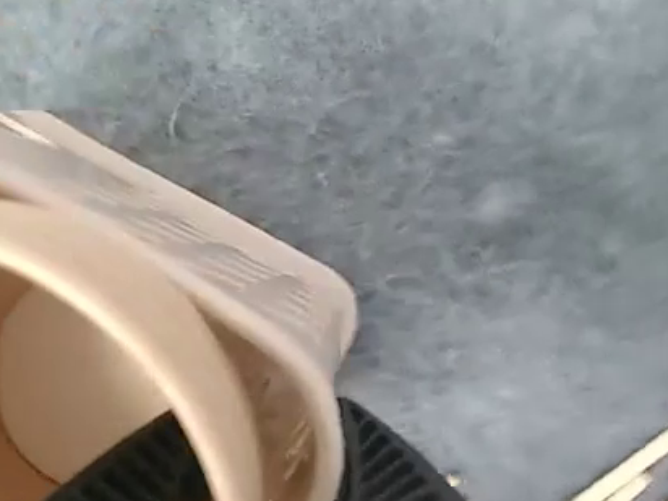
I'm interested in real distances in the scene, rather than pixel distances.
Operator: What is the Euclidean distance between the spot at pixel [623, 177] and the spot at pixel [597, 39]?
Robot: Just about 4.7 cm.
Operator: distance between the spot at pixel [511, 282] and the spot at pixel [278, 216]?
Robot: Estimated: 8.2 cm.
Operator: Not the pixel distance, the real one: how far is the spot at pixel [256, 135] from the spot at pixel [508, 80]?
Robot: Just about 8.8 cm.
